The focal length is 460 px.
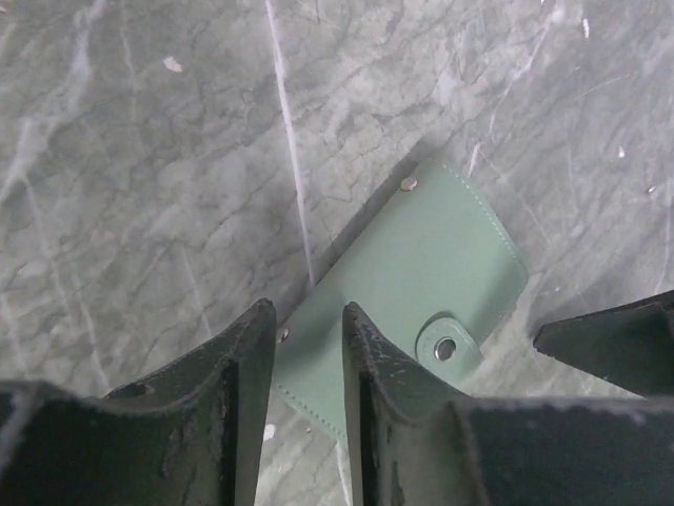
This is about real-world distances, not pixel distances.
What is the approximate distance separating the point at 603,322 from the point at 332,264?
0.130 m

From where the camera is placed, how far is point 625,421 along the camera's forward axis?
1.33 inches

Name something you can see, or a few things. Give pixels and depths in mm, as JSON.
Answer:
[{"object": "card holder", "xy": [408, 264], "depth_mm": 168}]

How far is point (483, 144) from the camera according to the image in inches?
7.71

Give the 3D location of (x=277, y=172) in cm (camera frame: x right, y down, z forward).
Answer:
(-2.0, -2.8, 15.6)

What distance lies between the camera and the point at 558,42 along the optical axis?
0.206 metres

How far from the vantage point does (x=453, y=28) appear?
17.9cm

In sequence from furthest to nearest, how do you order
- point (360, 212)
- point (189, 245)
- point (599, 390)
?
point (599, 390) → point (360, 212) → point (189, 245)

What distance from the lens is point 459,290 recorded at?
0.581ft

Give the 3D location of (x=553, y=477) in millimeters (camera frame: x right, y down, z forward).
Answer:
(15, 15, 31)

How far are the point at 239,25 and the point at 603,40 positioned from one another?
0.179 metres

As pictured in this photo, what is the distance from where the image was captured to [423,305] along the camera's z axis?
0.172m

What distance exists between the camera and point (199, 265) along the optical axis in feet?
0.489

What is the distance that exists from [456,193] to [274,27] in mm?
86

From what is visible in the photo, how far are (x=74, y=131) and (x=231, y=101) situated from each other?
47 mm

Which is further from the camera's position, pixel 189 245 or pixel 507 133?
pixel 507 133

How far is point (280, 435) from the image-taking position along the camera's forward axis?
0.173m

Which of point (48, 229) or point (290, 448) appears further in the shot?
point (290, 448)
